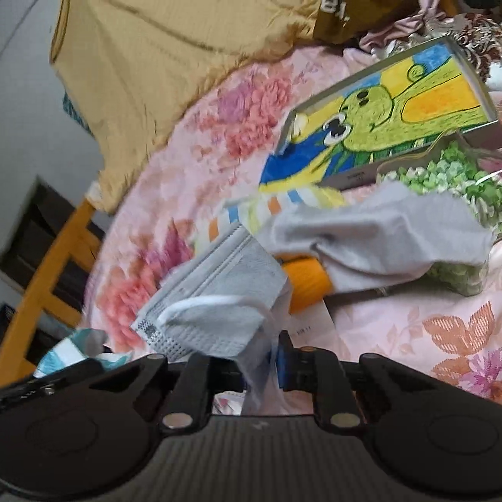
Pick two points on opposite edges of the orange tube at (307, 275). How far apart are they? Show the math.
Actual size ≈ 3.9 cm
Edge pixels: (304, 257), (312, 305)
Size in pixels = √((312 - 304)² + (305 - 257)²) = 49 px
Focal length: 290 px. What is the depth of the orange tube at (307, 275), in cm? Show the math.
Depth = focal length × actual size / size in pixels = 290 × 3.9 / 49 = 23.1 cm
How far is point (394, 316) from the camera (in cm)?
22.4
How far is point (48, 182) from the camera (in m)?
1.354
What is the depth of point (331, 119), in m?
0.457
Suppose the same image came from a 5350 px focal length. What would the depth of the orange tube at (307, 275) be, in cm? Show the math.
Depth = focal length × actual size / size in pixels = 5350 × 3.9 / 49 = 425.8 cm
